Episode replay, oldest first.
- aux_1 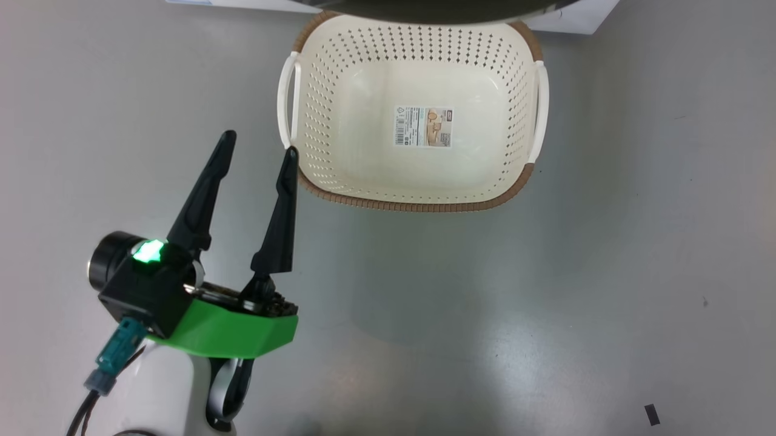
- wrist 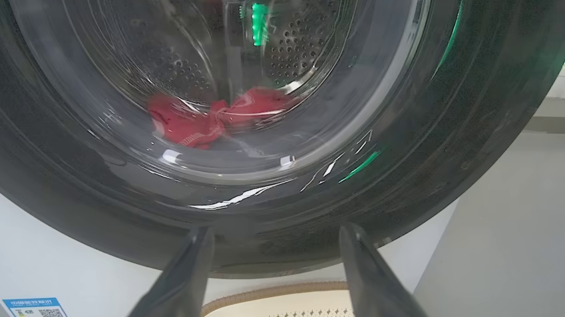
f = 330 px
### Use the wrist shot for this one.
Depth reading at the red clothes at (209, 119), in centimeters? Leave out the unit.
37.1

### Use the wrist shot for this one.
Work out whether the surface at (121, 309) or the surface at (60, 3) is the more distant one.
surface at (121, 309)

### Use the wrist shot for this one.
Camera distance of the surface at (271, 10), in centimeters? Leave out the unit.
32.9

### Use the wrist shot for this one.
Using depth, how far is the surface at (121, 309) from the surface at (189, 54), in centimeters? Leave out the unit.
34.5

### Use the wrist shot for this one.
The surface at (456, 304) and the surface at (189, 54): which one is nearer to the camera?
surface at (189, 54)

